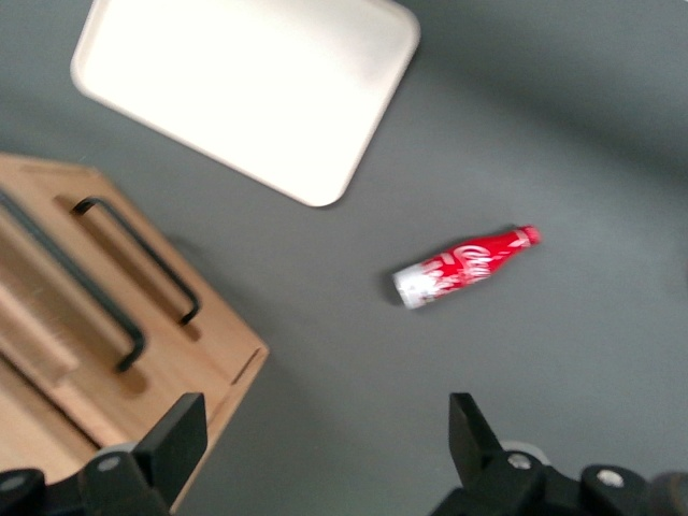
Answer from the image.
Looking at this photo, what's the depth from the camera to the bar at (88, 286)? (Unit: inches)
It's about 12 in away.
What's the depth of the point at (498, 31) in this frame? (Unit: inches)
The depth is 21 in.
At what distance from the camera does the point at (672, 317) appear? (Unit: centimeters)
Looks like 57 cm.
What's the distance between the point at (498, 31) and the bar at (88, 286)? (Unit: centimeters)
It's about 54 cm.
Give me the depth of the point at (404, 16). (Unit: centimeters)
Its depth is about 52 cm.
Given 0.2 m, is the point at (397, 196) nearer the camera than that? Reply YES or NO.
NO.
